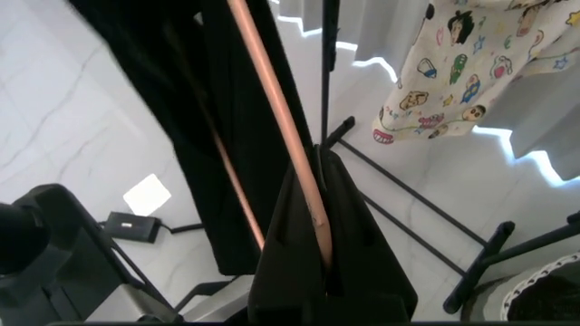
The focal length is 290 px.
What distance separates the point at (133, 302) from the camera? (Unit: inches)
13.3 in

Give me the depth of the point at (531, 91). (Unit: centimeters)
107.2 cm

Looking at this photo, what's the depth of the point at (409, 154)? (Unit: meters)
1.191 m

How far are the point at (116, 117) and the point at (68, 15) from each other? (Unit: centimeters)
89.4 cm

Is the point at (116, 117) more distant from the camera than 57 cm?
Yep

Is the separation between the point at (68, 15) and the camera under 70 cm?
Nope

